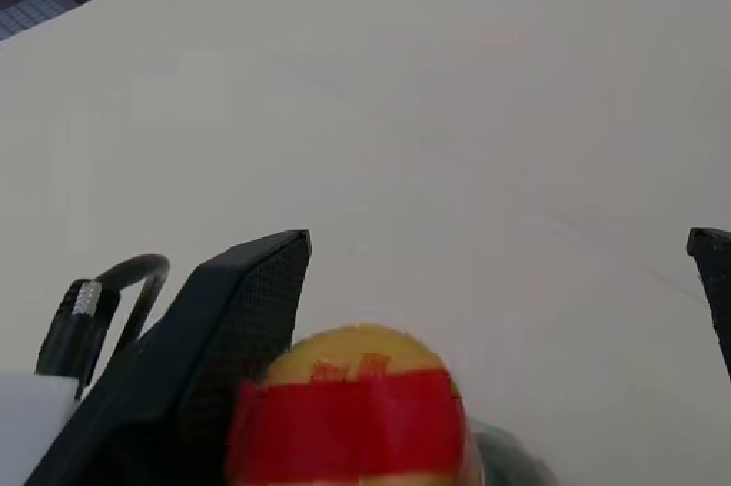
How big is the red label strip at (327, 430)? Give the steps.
Real span ≈ 2.8 cm
Edges: (228, 437), (464, 422)
Apparent span = √((464 − 228)² + (437 − 422)²) = 236 px
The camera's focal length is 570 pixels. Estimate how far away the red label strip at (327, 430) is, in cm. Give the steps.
Depth = focal length × real span ÷ apparent span = 570 × 2.8 ÷ 236 = 6.8 cm
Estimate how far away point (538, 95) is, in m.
0.378
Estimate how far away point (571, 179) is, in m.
0.324
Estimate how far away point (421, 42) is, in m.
0.436
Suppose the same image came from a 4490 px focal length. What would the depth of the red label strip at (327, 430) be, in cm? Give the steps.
Depth = focal length × real span ÷ apparent span = 4490 × 2.8 ÷ 236 = 53.3 cm
